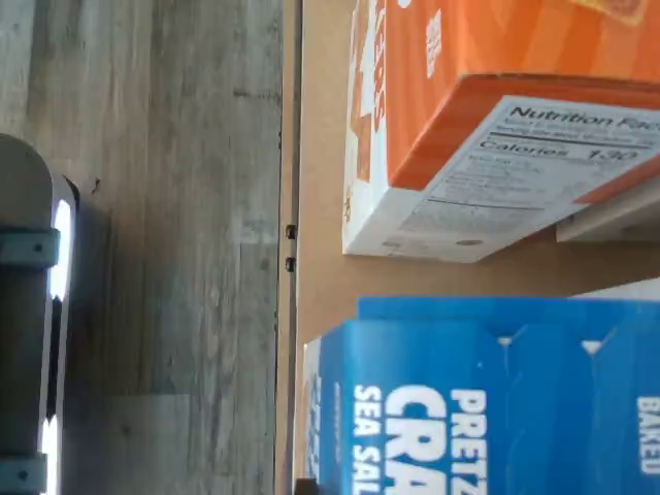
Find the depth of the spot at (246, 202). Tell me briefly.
From where the picture was taken, the spot at (246, 202) is about 41.5 inches away.
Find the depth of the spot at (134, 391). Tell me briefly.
From where the picture was taken, the spot at (134, 391) is about 38.6 inches away.
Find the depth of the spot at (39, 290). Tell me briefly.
From where the picture was taken, the spot at (39, 290) is about 26.7 inches away.
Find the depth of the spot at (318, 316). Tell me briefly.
From where the picture was taken, the spot at (318, 316) is about 12.6 inches away.
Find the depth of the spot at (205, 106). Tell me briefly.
From where the picture was taken, the spot at (205, 106) is about 42.4 inches away.
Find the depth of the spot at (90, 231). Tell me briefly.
From where the picture was taken, the spot at (90, 231) is about 40.0 inches away.
